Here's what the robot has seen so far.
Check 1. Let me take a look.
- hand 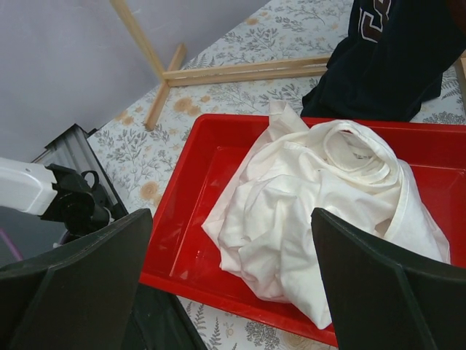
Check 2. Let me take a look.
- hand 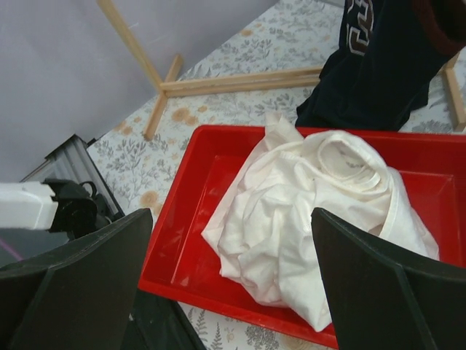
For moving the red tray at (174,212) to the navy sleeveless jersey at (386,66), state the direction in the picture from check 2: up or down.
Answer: up
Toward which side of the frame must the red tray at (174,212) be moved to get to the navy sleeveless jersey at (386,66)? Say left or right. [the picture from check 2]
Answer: right
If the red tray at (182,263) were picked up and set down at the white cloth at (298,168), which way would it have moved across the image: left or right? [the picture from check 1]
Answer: right
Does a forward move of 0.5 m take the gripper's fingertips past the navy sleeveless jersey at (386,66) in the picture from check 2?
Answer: Yes
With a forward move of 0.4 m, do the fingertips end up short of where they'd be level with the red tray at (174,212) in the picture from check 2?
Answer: No
